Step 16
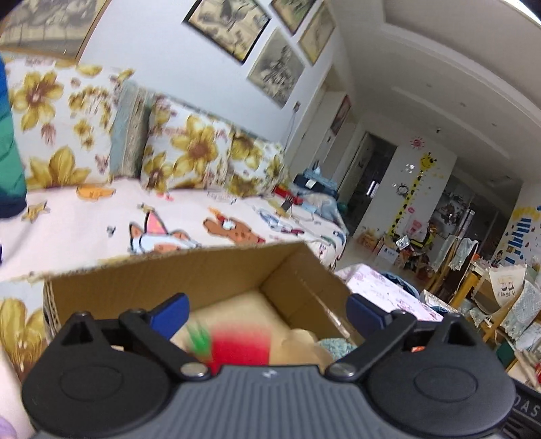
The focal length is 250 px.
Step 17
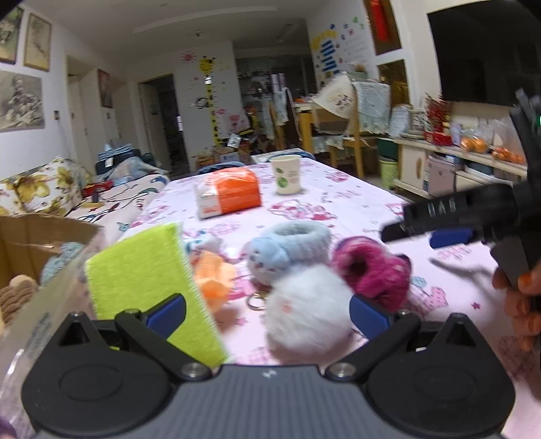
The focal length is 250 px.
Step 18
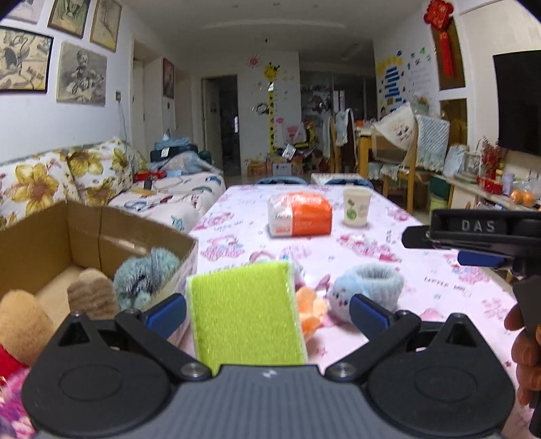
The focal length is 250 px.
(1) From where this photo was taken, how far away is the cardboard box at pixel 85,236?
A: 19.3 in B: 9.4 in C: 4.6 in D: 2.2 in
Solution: B
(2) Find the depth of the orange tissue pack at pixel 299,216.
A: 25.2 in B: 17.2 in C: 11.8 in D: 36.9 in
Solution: B
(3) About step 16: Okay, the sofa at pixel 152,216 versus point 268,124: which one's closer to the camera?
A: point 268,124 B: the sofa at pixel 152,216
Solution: B
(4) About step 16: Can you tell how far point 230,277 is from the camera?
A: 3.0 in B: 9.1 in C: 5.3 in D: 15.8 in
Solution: B
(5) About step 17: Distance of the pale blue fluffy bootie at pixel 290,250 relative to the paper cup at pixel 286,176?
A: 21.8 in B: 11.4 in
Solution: B
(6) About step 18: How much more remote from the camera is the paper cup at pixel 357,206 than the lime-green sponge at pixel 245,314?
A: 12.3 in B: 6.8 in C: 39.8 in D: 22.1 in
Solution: A
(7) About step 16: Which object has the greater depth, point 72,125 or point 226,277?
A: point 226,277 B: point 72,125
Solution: B
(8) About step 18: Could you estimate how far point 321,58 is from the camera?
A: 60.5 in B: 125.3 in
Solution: B
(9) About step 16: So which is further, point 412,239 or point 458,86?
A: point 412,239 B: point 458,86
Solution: A
